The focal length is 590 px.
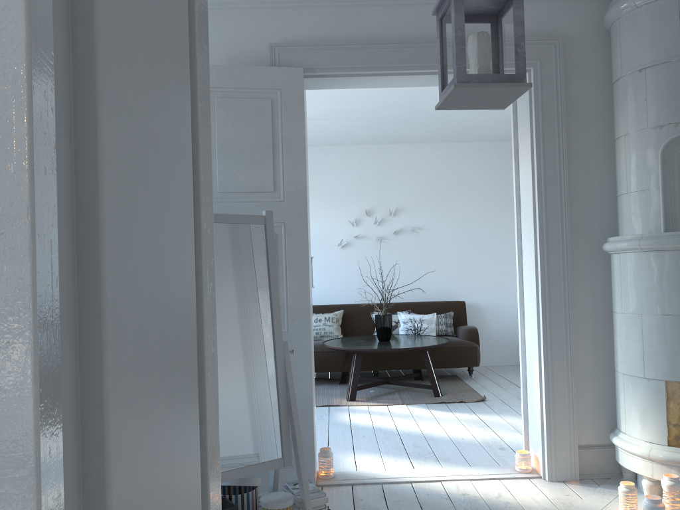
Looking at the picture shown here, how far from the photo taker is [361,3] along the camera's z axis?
11.0 ft

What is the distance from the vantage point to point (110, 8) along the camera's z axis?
336mm

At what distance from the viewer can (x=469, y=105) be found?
185 cm

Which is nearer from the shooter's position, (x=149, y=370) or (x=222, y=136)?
(x=149, y=370)

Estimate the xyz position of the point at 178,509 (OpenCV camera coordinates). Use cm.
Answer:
(-12, 18, 45)

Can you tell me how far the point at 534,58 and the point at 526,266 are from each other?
1.19 metres

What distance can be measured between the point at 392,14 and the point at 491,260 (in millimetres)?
4502

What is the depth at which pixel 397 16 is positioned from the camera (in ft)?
11.1

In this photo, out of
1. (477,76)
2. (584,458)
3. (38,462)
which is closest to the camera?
(38,462)

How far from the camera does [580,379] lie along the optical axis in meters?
3.35

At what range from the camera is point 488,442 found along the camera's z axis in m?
4.07

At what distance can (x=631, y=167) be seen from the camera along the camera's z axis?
9.96 feet

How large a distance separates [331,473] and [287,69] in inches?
90.7

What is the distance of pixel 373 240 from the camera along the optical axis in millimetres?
7336

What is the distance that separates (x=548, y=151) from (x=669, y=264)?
2.97 ft

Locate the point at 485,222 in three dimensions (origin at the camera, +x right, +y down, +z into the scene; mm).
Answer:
(1814, -538, 7363)

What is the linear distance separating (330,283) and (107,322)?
7.01 metres

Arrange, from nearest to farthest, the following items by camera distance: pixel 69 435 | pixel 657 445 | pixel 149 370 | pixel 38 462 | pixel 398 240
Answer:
pixel 38 462
pixel 69 435
pixel 149 370
pixel 657 445
pixel 398 240

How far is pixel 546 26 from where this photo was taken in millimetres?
3386

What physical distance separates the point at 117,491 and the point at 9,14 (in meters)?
0.24

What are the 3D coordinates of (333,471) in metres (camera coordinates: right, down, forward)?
(-0.04, 1.20, 3.42)

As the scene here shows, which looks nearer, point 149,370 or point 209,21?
point 149,370

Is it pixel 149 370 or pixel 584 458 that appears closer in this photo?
pixel 149 370
